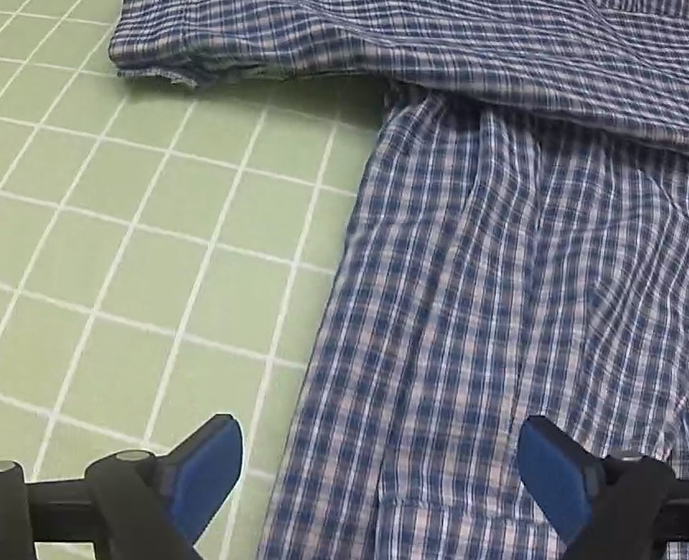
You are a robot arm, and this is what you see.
When the surface at (549, 474) and the green grid sheet at (11, 219) are compared by distance to the camera, the closer is the surface at (549, 474).
Seen from the camera, the surface at (487, 311) lies at a depth of 9.6 inches.
Comparing the surface at (505, 208) and the surface at (429, 357), the smaller distance from the camera belongs to the surface at (429, 357).
In this image, the depth of the surface at (102, 289) is roughly 9.6 inches.
